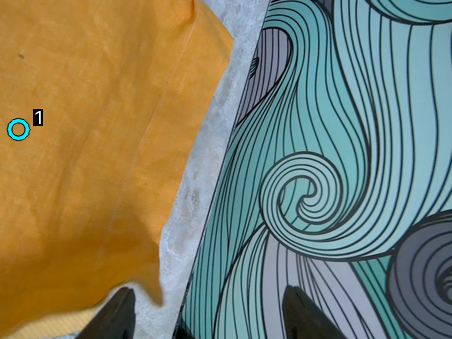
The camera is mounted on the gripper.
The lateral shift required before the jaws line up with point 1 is 4 inches to the left.
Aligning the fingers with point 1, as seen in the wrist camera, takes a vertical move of 2 inches up.
